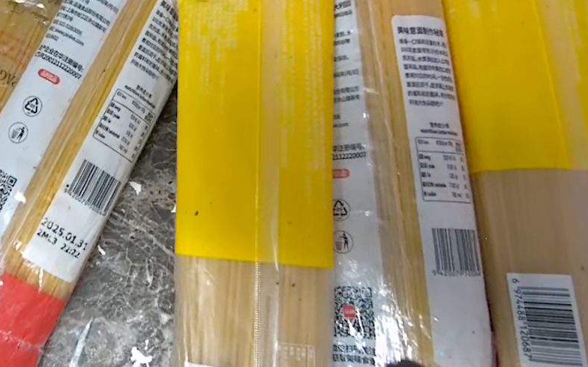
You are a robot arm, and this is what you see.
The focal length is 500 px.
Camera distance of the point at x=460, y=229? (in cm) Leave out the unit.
29.0
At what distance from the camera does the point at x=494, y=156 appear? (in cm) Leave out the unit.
30.5
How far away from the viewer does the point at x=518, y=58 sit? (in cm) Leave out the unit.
31.4
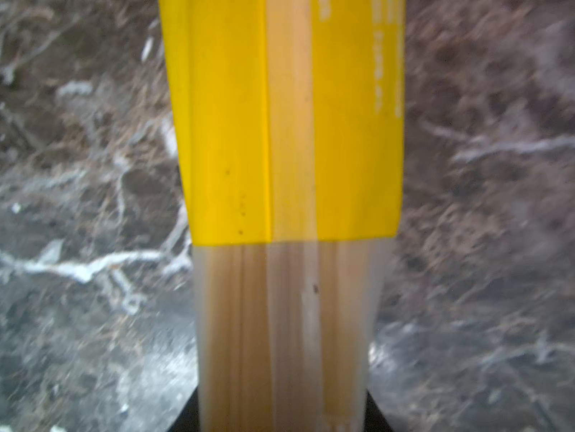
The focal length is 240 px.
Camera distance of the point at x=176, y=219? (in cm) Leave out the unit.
10.3
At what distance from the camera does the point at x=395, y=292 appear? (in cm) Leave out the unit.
10.1
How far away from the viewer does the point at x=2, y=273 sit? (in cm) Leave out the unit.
10.8
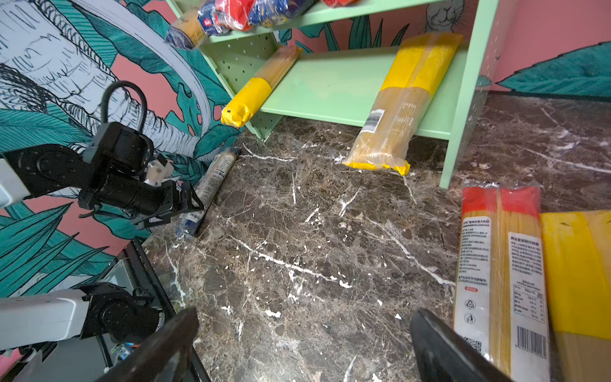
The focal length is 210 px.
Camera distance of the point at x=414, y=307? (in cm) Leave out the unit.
30.3
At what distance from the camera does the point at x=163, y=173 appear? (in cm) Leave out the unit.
48.4
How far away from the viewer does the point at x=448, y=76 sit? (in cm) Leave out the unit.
32.4
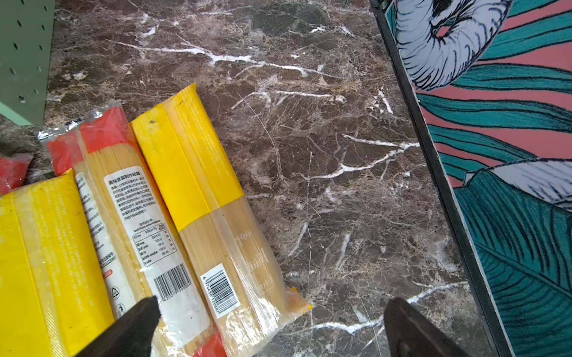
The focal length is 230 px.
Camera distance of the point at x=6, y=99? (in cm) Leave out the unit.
20.5
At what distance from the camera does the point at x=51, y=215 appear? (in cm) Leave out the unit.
18.9
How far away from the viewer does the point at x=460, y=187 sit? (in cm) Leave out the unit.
37.7
